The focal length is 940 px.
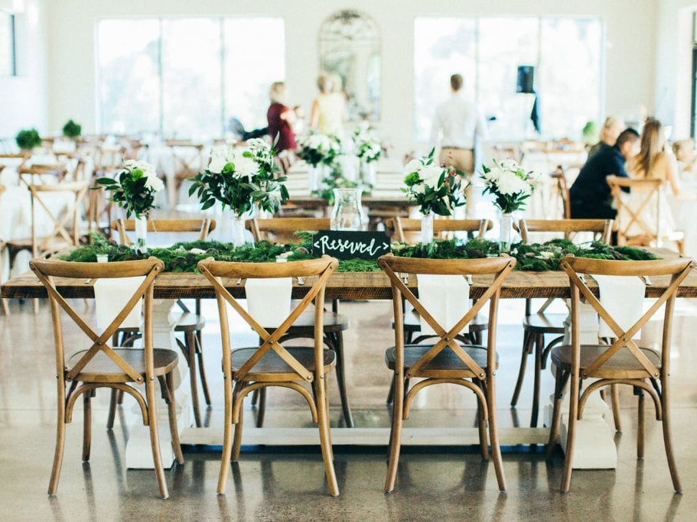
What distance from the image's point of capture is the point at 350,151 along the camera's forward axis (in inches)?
262

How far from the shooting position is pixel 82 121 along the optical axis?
51.3 feet

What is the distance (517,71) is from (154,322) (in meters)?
11.6

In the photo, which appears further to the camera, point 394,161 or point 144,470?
point 394,161

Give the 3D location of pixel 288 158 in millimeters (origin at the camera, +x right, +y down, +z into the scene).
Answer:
(-565, -958, 8776)

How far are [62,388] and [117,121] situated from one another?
1316cm

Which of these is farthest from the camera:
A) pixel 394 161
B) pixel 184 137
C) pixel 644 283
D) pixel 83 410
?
pixel 184 137

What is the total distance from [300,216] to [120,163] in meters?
5.60

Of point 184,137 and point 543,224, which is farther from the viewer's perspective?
point 184,137

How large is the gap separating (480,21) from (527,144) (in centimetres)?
292

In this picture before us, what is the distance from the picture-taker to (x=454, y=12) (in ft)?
49.7

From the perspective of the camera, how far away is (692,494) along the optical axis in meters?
3.28

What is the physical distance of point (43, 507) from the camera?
10.5 ft

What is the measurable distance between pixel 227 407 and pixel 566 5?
1330cm

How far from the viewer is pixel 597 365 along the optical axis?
3.25 metres

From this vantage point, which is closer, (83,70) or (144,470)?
(144,470)

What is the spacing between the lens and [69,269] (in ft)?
10.1

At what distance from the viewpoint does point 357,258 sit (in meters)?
3.69

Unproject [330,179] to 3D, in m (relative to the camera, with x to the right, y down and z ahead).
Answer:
(-0.12, -0.56, 6.42)

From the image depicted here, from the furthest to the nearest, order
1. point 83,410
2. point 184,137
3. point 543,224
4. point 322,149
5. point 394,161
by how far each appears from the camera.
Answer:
point 184,137, point 394,161, point 322,149, point 543,224, point 83,410

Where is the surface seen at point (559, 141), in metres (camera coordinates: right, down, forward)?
(3.15, -1.79, 14.00)

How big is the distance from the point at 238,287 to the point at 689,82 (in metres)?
12.1

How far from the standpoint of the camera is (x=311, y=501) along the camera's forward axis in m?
3.23
